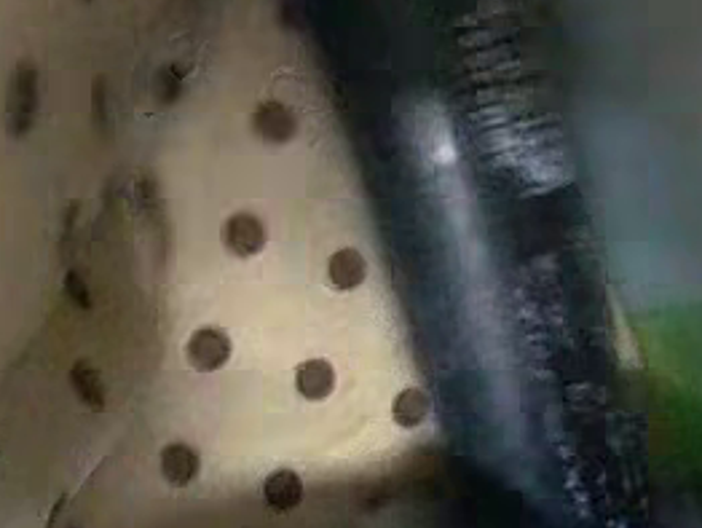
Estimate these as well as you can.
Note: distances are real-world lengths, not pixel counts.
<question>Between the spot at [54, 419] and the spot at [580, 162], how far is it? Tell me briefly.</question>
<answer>About 5.0 cm apart.</answer>
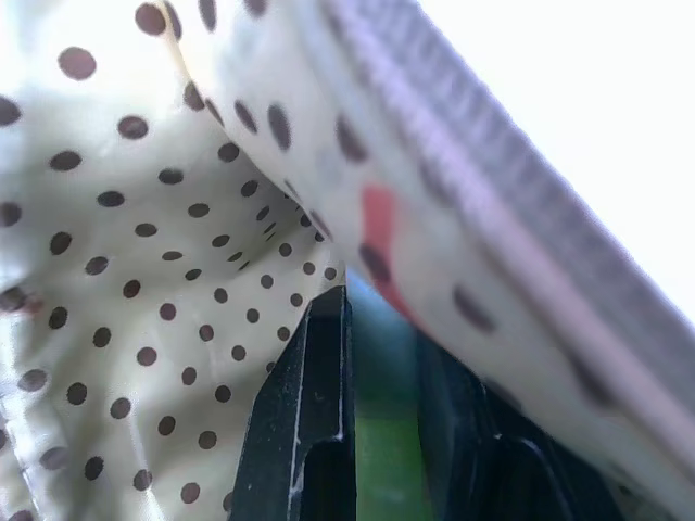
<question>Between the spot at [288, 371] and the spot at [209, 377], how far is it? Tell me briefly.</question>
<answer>About 3.6 cm apart.</answer>
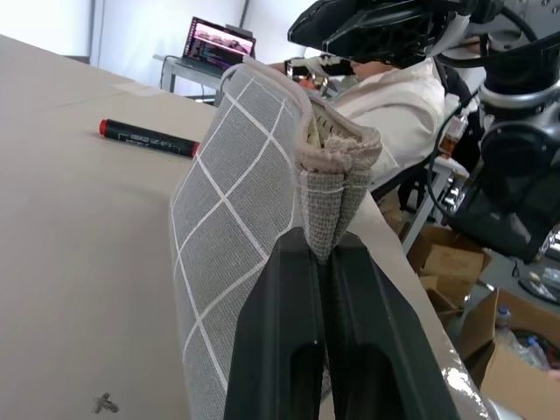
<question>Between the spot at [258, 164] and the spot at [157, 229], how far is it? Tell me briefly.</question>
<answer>About 11.2 cm apart.</answer>
